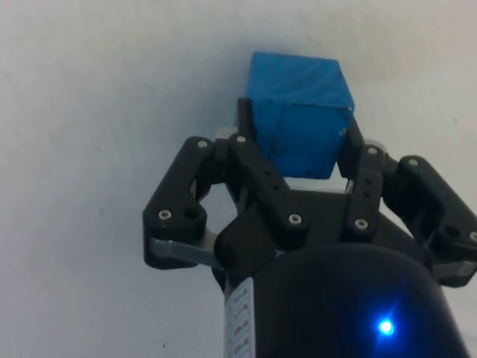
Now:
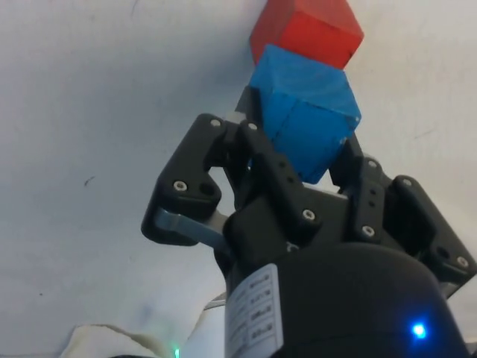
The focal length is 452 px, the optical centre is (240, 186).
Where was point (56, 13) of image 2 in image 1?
[116, 272]
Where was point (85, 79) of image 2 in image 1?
[143, 296]
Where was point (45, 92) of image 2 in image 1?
[122, 307]
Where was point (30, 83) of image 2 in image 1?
[112, 305]
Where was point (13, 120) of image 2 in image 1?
[107, 323]
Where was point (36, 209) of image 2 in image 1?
out of view
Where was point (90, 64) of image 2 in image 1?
[144, 289]
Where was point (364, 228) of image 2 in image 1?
moved
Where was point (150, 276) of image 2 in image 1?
out of view
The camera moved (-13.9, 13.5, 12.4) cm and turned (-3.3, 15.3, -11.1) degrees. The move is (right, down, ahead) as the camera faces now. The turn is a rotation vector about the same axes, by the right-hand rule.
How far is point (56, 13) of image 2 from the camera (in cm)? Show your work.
Match in image 1: (116, 272)
Lens distortion: small
With the camera's turn undone = (116, 272) rotated by (3.3, -15.3, 11.1) degrees = (-39, 213)
Shift in y = 213 − 13 = 200 px
Pixels from centre = 213 − 186 = 27 px
Depth = (focal length × move down − pixels from centre × move ahead) ÷ shift = (452 × 13.5 − 27 × 12.4) ÷ 200 = (6102 − 334.8) ÷ 200 = 5767.2 ÷ 200 = 28.8 cm
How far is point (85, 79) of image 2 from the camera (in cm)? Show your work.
Match in image 1: (143, 296)
Lens distortion: small
With the camera's turn undone = (143, 296) rotated by (3.3, -15.3, 11.1) degrees = (-11, 244)
Shift in y = 244 − 79 = 165 px
Pixels from centre = 244 − 186 = 58 px
Depth = (focal length × move down − pixels from centre × move ahead) ÷ shift = (452 × 13.5 − 58 × 12.4) ÷ 165 = (6102 − 719.2) ÷ 165 = 5382.8 ÷ 165 = 32.6 cm
